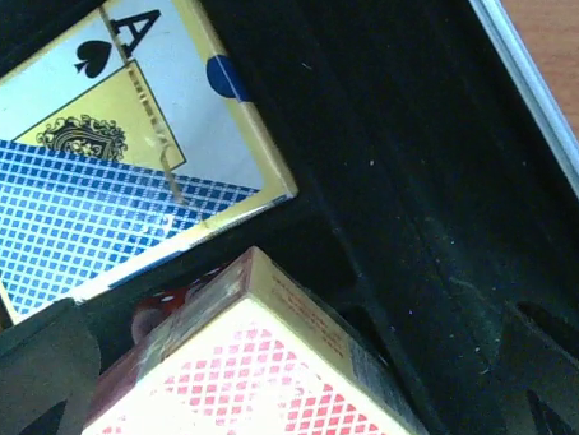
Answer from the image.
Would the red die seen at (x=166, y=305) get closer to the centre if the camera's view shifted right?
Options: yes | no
no

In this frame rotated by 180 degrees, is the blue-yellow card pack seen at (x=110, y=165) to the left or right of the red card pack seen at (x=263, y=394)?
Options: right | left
right

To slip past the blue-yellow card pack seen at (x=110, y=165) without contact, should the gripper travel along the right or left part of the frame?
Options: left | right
right

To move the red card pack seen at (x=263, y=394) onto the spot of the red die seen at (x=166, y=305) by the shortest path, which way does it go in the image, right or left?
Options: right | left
left

